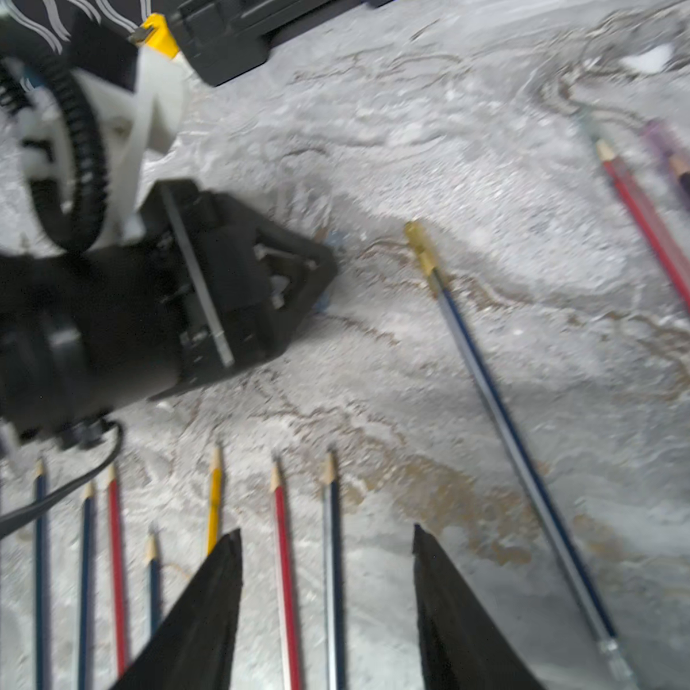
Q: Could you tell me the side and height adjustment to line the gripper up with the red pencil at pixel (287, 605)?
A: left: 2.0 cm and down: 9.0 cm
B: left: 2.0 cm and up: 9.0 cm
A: A
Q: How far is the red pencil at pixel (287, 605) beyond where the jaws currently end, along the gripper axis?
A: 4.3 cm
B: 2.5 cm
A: A
